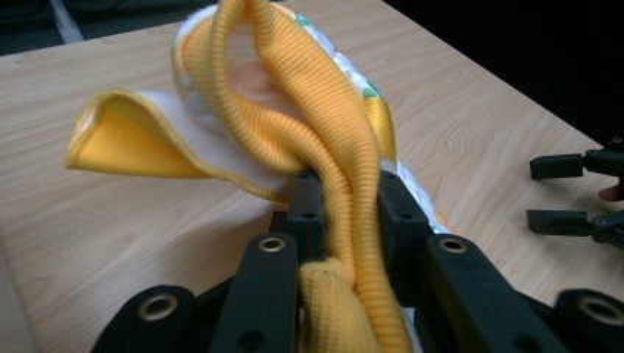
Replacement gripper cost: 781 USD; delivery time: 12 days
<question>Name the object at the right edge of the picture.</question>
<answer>Black two-fingered gripper</answer>
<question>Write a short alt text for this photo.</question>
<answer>Black gripper holding yellow and white fabric above a wooden table</answer>
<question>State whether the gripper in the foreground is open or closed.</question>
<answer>The gripper is closed on the fabric between its fingers.</answer>
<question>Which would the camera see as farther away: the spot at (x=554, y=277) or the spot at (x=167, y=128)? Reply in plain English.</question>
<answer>That's the spot at (x=554, y=277).</answer>
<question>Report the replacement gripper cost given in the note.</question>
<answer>The replacement gripper costs 781 USD.</answer>
